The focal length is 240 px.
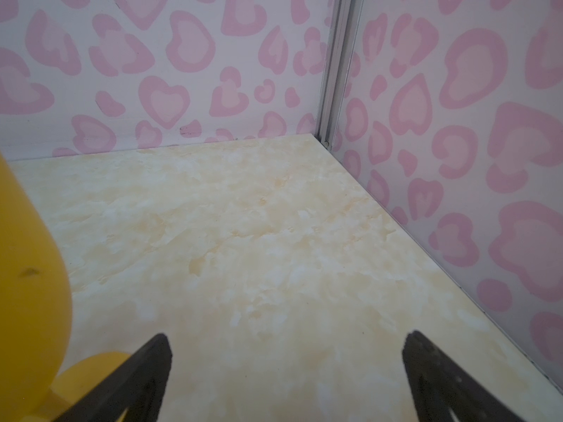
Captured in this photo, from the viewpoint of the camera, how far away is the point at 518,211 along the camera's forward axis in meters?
0.232

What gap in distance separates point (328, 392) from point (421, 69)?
35.5 cm

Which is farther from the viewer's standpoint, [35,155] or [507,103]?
[35,155]

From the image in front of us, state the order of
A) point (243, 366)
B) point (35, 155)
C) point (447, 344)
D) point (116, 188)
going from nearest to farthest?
point (243, 366)
point (447, 344)
point (116, 188)
point (35, 155)

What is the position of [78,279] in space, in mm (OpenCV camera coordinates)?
(-180, 57, 212)

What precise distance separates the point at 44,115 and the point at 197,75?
0.223 m

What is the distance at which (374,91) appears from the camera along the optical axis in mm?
383

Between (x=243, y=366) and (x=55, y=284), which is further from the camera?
(x=243, y=366)

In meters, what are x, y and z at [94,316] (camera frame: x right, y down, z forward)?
(-0.148, 0.079, 0.190)

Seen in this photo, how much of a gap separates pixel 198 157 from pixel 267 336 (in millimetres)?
282

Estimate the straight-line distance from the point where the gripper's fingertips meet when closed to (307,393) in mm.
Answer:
97

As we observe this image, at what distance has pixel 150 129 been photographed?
405 millimetres

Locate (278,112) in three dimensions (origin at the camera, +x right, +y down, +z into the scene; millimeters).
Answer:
(-6, -180, 461)

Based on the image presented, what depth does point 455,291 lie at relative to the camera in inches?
9.02

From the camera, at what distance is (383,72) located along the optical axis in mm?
360

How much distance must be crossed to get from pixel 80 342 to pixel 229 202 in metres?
0.182

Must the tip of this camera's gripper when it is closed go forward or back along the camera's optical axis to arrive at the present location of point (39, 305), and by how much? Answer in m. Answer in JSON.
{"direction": "back", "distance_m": 0.024}

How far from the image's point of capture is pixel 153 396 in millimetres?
82

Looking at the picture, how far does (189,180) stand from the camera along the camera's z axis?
0.330m

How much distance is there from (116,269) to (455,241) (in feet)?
1.248

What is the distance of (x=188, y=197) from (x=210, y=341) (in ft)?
0.579

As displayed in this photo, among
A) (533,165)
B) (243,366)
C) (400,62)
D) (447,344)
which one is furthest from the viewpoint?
(400,62)

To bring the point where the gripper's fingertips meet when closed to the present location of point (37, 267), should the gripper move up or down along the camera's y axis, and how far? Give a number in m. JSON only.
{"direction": "up", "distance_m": 0.036}

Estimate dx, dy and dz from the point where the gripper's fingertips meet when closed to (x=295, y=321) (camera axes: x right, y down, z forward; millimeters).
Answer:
(11, 36, 103)

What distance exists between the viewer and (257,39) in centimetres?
38.0

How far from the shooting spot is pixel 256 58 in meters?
0.395

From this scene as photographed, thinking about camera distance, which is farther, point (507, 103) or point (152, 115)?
point (152, 115)
